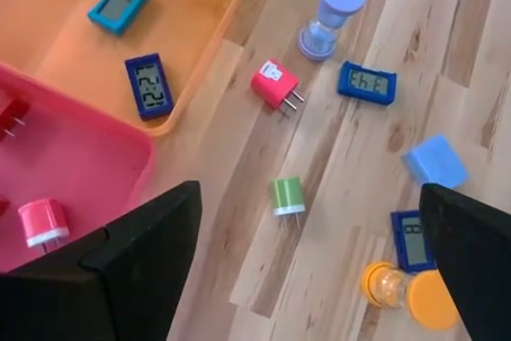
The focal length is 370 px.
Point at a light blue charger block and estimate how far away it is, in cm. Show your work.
Position in the image: (436, 167)
Endpoints: (416, 180), (455, 154)
Span in the image = √((455 − 416)² + (180 − 154)²) = 47 px
Actual span ≈ 4.8 cm
Depth = focal length × actual span / span in the image = 370 × 4.8 / 47 = 37.8 cm
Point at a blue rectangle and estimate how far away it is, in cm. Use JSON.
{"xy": [115, 25], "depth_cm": 36.8}
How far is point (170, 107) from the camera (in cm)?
36.2
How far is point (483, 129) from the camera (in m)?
0.43
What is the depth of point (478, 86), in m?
0.45
